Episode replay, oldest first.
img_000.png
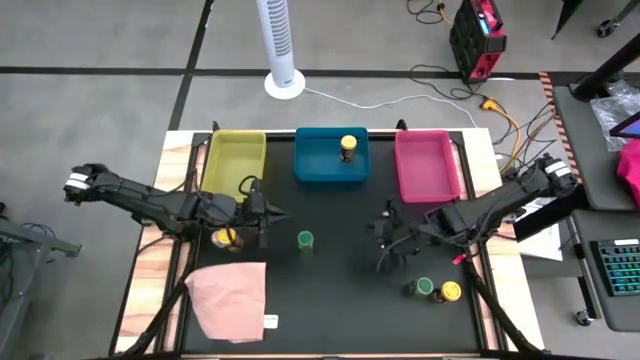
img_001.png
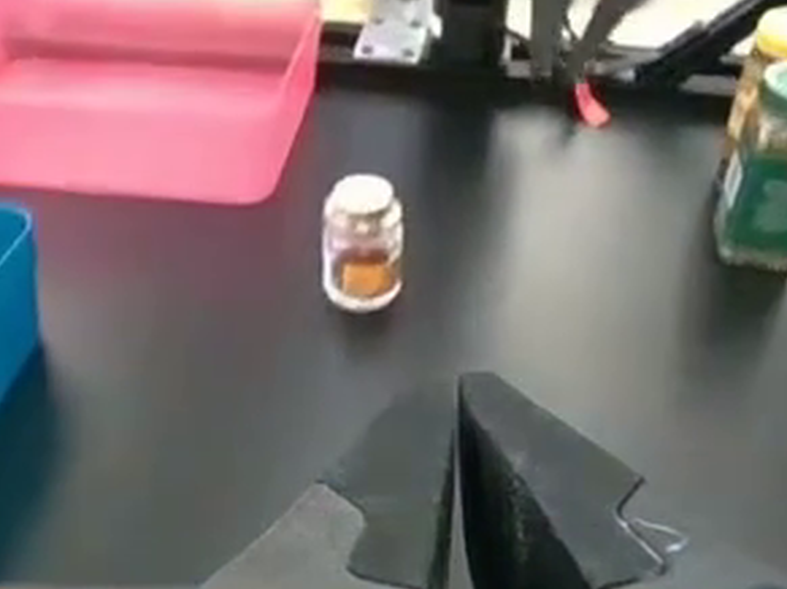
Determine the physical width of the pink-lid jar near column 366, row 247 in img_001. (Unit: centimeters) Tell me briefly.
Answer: Looks like 4.1 centimetres.
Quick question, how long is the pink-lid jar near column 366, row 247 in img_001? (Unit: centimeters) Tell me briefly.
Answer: Roughly 7.2 centimetres.
